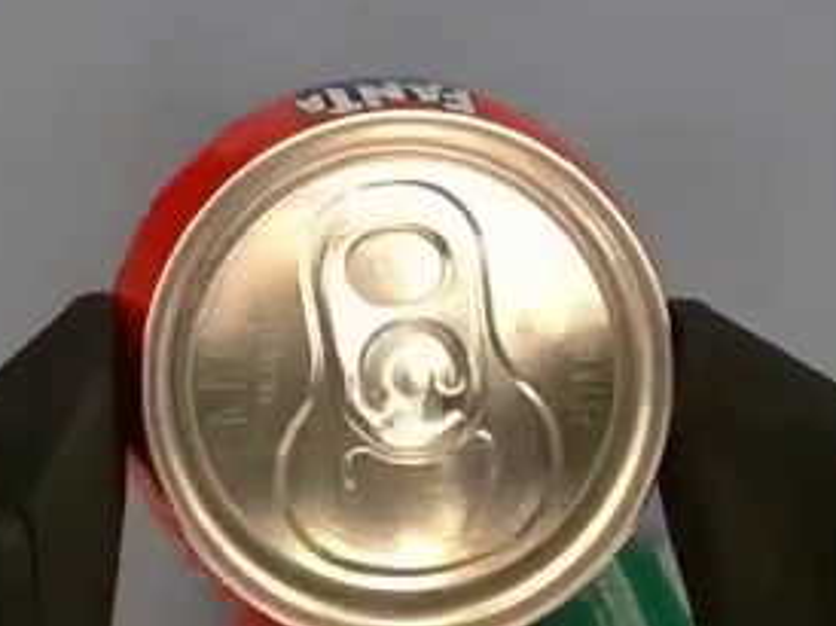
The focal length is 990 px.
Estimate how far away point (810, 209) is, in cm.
18.1
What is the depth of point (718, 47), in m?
0.176
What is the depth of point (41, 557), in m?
0.074
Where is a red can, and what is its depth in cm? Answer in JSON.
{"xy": [395, 316], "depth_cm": 9.5}
